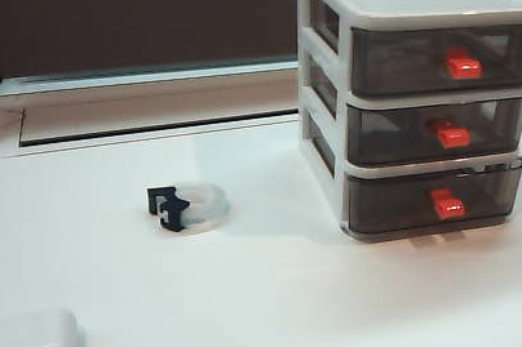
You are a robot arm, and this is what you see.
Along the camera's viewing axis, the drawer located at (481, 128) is 15 inches out.
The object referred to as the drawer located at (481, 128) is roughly 5 inches long.
